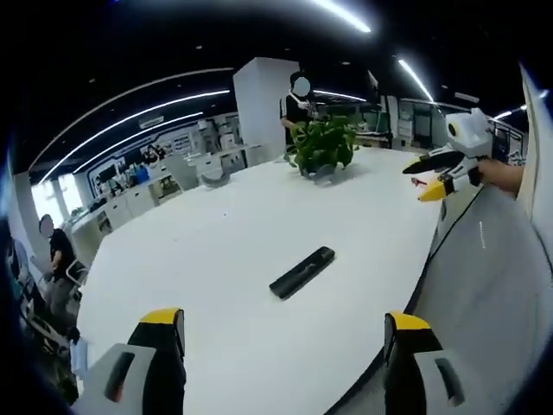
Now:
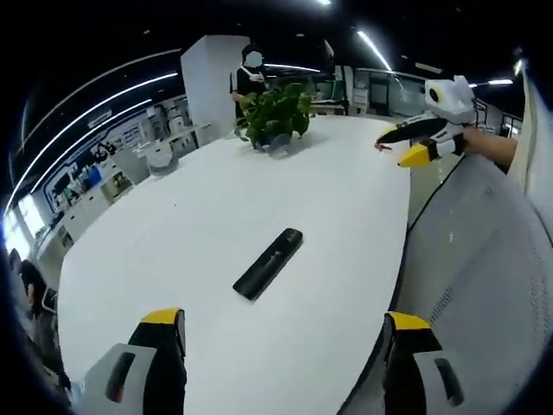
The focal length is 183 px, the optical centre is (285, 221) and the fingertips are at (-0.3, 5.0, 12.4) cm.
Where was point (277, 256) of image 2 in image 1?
[311, 267]
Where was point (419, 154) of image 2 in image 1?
[437, 189]
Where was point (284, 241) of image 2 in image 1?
[319, 256]
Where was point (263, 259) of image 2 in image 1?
[298, 268]
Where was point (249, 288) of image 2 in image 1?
[282, 289]
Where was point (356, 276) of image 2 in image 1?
[375, 291]
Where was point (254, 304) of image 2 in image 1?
[284, 303]
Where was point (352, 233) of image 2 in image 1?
[378, 256]
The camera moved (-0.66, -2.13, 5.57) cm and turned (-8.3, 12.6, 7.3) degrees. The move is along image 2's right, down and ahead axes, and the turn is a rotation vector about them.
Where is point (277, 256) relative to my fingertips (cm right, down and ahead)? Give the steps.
Match in image 1: (311, 267)
Lens distortion: too large to triangulate
Depth by eye ≈ 29.5 cm
Right of the camera = (x - centre x) · depth / focal length = (277 - 285) · 29.5 / 183 = -1.3 cm
Down from the camera = (y - centre y) · depth / focal length = (256 - 221) · 29.5 / 183 = 5.6 cm
From the fingertips = (right, down, depth) - fingertips = (-1.3, 5.6, 29.5) - (-0.3, 5.0, 12.4) = (-1.0, 0.6, 17.1) cm
Between the fingers? no
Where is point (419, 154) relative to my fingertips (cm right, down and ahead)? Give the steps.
Match in image 1: (437, 189)
Lens distortion: too large to triangulate
Depth by eye ≈ 19.2 cm
Right of the camera ≈ 18.8 cm
Down from the camera ≈ -9.5 cm
From the fingertips = (right, down, depth) - fingertips = (18.8, -9.5, 19.2) - (-0.3, 5.0, 12.4) = (19.1, -14.5, 6.8) cm
Between the fingers? no
